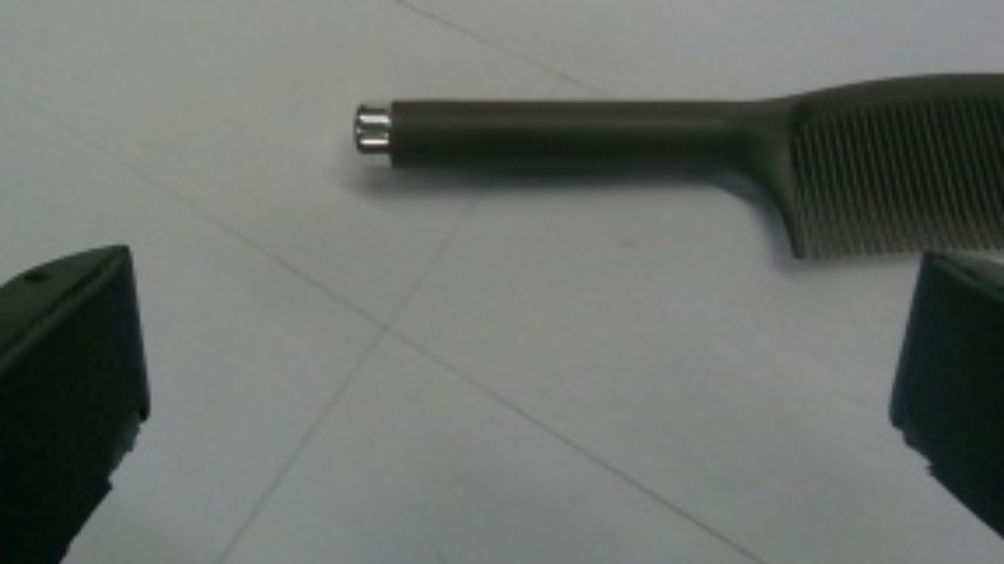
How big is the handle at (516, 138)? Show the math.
Real size: about 10.6 cm
Edge pixels: (358, 138), (760, 138)
Size in the image = 760 - 358 = 402 px
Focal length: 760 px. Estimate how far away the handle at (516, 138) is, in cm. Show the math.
Depth = focal length * real size / size in the image = 760 * 10.6 / 402 = 20.0 cm
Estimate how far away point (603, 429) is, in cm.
18.4
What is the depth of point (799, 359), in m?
0.19
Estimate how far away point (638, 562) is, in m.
0.17
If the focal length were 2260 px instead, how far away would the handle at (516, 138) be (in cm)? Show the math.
Depth = focal length * real size / size in the image = 2260 * 10.6 / 402 = 59.6 cm
